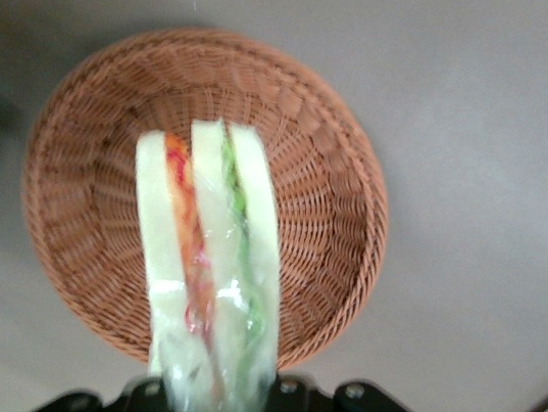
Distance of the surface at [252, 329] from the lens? roughly 0.131 m
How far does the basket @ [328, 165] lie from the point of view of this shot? roughly 0.327 m
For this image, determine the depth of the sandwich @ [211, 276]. roughly 0.136 m
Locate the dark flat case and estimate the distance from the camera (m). no dark flat case visible
